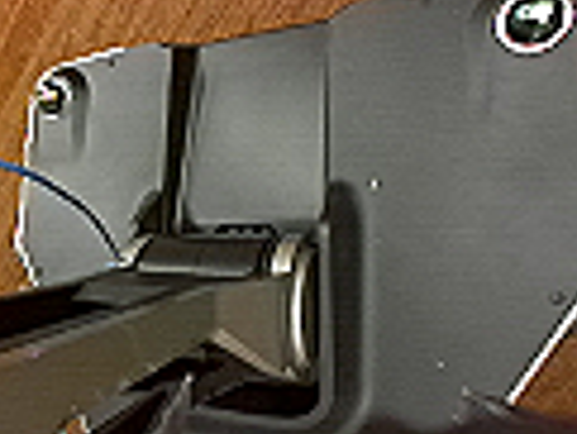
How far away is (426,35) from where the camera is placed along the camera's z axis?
0.405 meters

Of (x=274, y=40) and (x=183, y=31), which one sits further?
(x=183, y=31)

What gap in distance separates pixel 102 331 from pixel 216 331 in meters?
0.095

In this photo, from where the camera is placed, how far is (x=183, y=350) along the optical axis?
0.754ft

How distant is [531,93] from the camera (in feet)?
1.230

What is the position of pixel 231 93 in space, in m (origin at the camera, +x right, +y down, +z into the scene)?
(-0.069, -0.149, 0.513)

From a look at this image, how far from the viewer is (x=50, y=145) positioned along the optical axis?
54.3 cm

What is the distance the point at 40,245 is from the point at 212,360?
14.05 inches

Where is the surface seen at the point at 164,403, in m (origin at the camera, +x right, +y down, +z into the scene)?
(-0.034, 0.051, 0.117)

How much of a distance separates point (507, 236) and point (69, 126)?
0.507 m

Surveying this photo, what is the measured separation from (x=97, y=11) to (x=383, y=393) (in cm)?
87.2

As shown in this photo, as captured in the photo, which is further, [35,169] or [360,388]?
[35,169]

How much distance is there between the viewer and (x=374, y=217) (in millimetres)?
398

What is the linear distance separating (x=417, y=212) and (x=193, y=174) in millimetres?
262

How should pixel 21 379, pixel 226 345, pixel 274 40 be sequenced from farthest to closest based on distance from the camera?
pixel 274 40 → pixel 226 345 → pixel 21 379

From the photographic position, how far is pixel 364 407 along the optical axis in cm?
37.6

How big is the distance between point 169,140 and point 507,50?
34.7 cm

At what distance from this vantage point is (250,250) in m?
0.349

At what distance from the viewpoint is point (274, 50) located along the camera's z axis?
506mm

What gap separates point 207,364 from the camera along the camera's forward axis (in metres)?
0.303

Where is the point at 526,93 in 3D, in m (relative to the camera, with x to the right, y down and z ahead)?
(0.199, -0.104, 0.376)

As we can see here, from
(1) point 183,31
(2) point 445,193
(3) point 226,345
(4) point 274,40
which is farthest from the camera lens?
(1) point 183,31

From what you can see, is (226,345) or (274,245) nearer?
(226,345)
